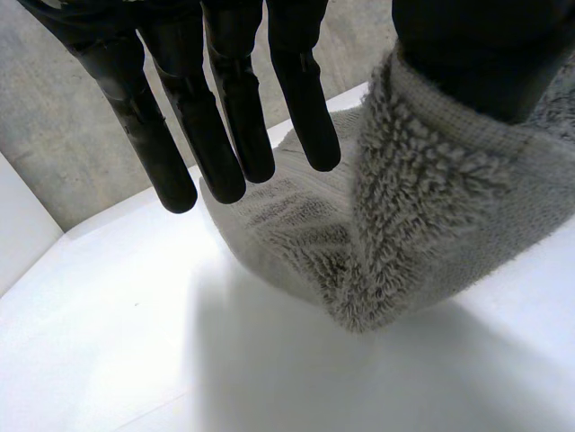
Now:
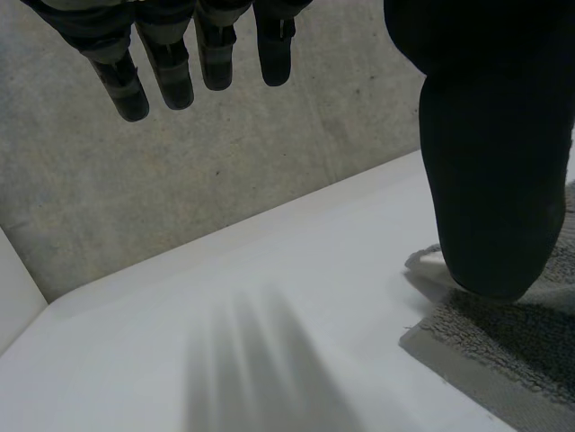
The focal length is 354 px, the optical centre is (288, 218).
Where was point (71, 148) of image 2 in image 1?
[62, 69]
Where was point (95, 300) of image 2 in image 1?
[107, 222]
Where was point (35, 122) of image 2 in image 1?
[19, 41]
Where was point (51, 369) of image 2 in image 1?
[68, 279]
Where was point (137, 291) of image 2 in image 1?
[146, 209]
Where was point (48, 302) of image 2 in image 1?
[64, 231]
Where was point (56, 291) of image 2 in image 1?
[70, 220]
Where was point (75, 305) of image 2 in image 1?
[89, 229]
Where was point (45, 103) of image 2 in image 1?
[25, 18]
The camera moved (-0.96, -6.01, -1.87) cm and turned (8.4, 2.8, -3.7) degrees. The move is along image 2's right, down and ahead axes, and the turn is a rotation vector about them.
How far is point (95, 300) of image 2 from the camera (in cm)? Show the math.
Match in image 1: (107, 222)
Lens distortion: small
With the camera's turn undone = (107, 222) rotated by (-8.4, -2.8, 3.7) degrees = (81, 262)
Parallax in y = 262 − 300 = -38 px
Pixels from centre = 262 − 218 = 44 px
Depth = (focal length × move down − pixels from centre × move ahead) ÷ parallax = (354 × (-6.01) − 44 × (-1.87)) ÷ (-38) = (-2127.54 − (-82.28)) ÷ (-38) = -2045.26 ÷ (-38) = 53.8 cm
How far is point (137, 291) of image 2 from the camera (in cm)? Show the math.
Match in image 1: (146, 209)
Lens distortion: small
With the camera's turn undone = (146, 209) rotated by (-8.4, -2.8, 3.7) degrees = (124, 251)
Parallax in y = 251 − 291 = -40 px
Pixels from centre = 251 − 218 = 33 px
Depth = (focal length × move down − pixels from centre × move ahead) ÷ parallax = (354 × (-6.01) − 33 × (-1.87)) ÷ (-40) = (-2127.54 − (-61.71)) ÷ (-40) = -2065.83 ÷ (-40) = 51.6 cm
